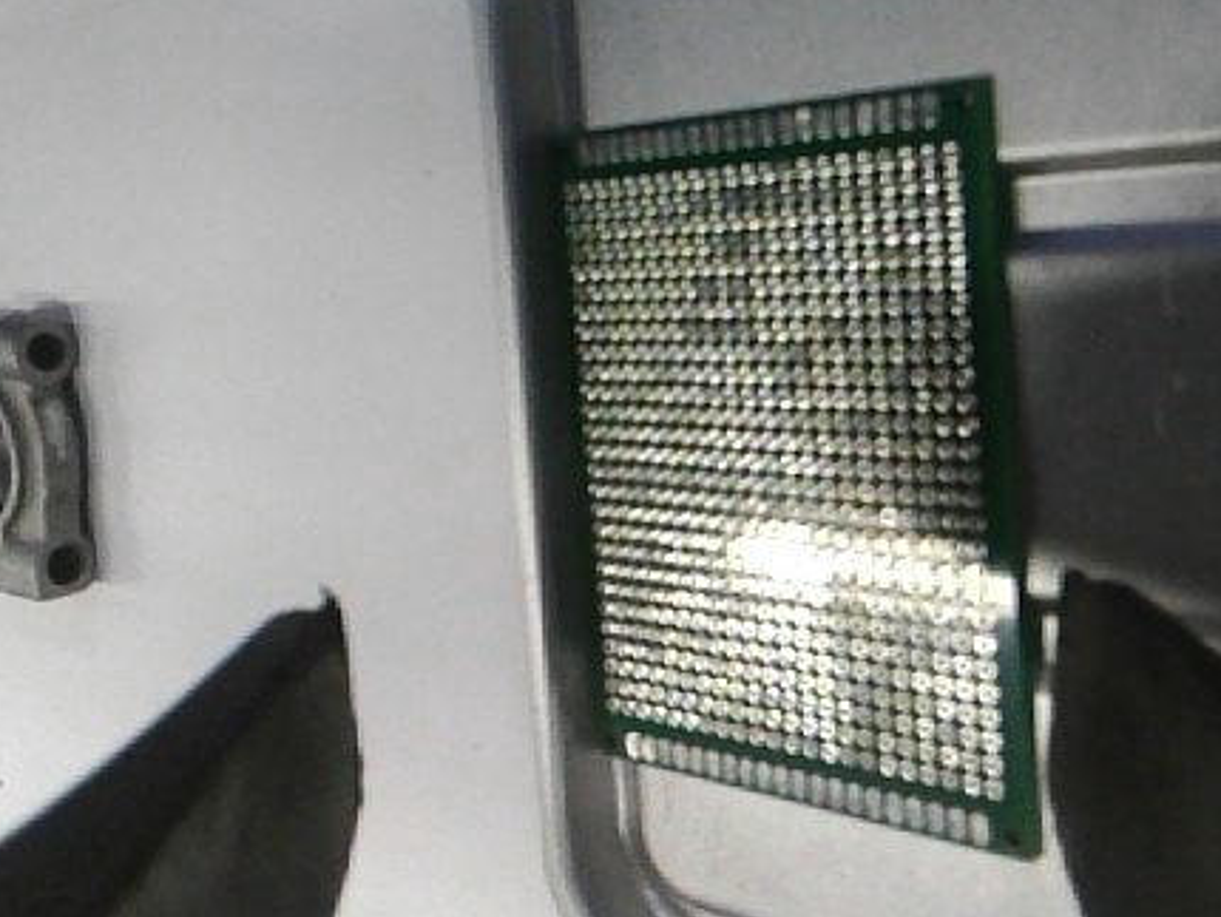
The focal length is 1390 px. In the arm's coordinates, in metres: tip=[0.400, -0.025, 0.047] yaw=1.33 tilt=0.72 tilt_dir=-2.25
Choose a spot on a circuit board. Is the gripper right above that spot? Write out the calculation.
Circuit board: at (790, 296)
Where the gripper would land: (932, 599)
Error right in the picture ≈ -0.017 m
Error up in the picture ≈ 0.031 m
Picture right, in the arm's axes = (cos(yaw), sin(yaw)) = (cos(1.33), sin(1.33)) = (0.238, 0.971)
Picture up, in the arm's axes = (-sin(yaw), cos(yaw)) = (-0.971, 0.238)
Move = error right × picture right + error up × picture up = -0.017 × (0.238, 0.971) + 0.031 × (-0.971, 0.238) = (-0.034, -0.009) m
New position = tip + move = (0.400, -0.025) + (-0.034, -0.009) = (0.366, -0.034) m
Distance to move = √((-0.034)² + (-0.009)²) = 0.035 m
Lined up (within 0.02 m)? 0.035 ≥ 0.02, so no
